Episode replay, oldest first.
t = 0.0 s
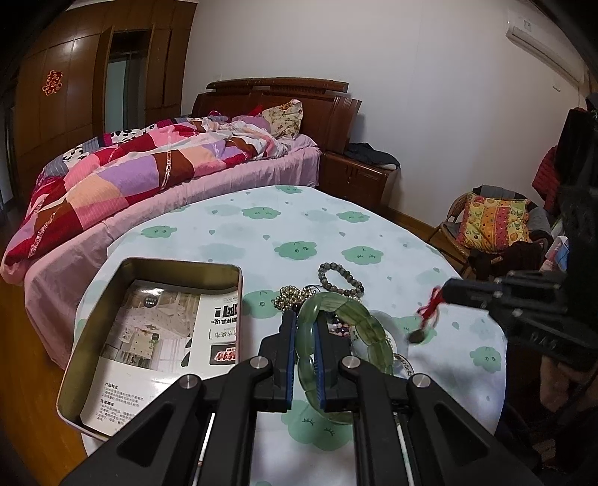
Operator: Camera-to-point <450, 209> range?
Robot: 108.4 centimetres
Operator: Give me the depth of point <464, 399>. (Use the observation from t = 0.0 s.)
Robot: 16.4 centimetres
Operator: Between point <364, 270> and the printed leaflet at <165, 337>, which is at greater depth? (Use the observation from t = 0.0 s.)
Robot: Point <364, 270>
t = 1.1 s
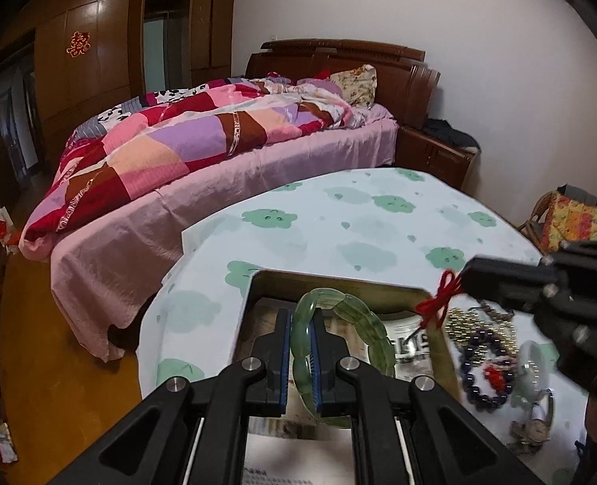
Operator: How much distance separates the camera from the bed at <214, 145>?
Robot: 74.7 centimetres
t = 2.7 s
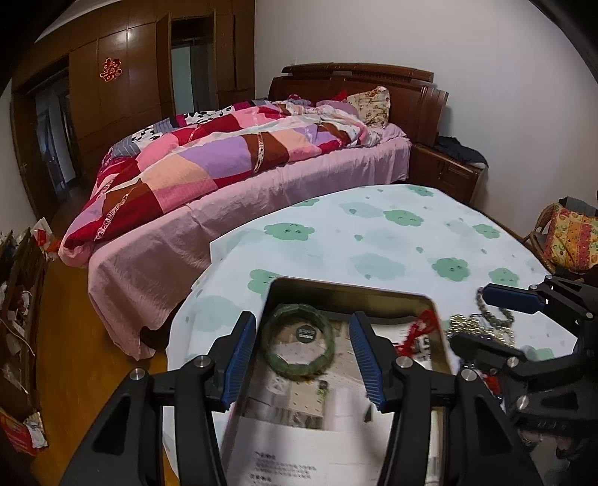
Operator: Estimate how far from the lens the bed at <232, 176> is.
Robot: 75.7 centimetres
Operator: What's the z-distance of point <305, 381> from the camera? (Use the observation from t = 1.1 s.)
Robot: 9.4 centimetres
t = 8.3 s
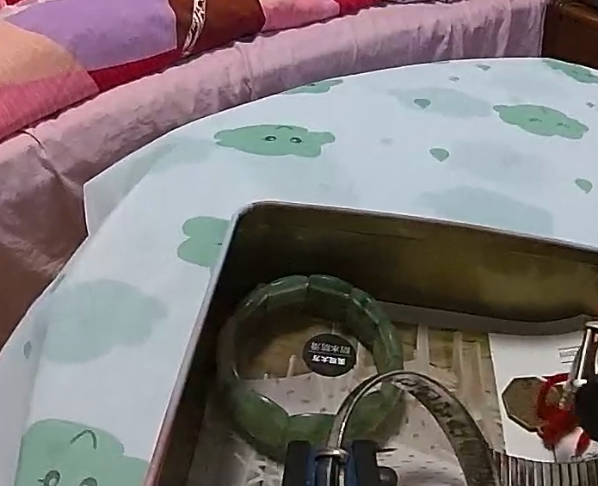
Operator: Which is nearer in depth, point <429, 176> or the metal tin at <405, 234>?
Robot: The metal tin at <405, 234>
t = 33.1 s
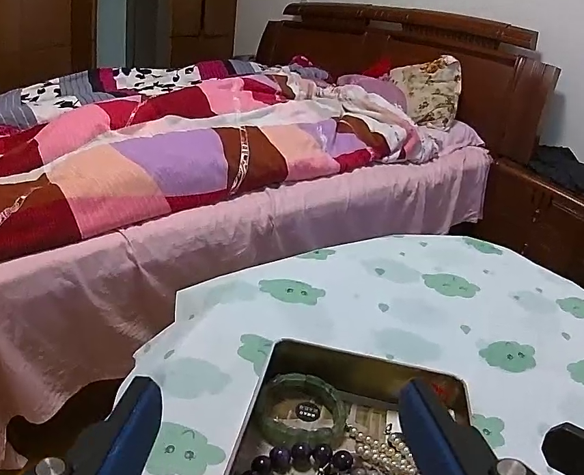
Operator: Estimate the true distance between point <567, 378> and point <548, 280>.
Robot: 18.8 centimetres
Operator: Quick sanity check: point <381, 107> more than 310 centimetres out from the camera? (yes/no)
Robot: No
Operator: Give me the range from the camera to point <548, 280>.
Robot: 49.5 centimetres
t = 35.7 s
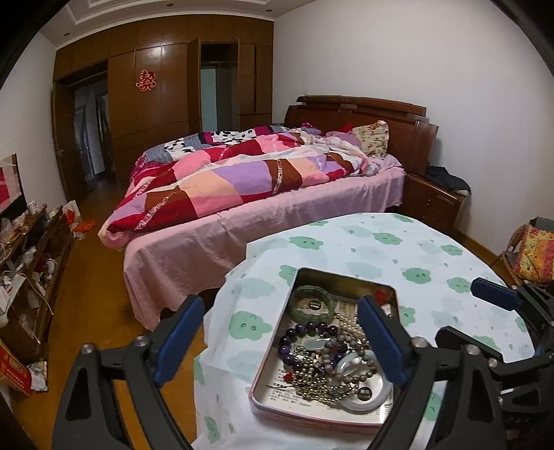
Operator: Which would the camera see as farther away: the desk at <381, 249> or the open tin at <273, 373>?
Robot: The desk
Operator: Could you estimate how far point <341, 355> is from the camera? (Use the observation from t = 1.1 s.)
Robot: 8.4 centimetres
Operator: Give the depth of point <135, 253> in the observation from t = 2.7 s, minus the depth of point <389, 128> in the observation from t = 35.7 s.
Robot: -98.2 centimetres
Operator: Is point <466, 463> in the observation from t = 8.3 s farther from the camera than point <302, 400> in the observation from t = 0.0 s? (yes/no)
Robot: No
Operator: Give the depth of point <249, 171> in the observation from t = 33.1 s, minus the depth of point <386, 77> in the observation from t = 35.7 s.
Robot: -47.2 centimetres
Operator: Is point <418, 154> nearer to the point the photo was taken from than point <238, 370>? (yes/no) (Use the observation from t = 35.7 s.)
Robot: No
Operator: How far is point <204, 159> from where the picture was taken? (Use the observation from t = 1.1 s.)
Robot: 72.9 centimetres
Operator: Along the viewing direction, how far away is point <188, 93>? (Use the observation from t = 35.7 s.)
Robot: 233.5 centimetres
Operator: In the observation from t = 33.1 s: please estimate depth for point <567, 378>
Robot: 34.1 centimetres
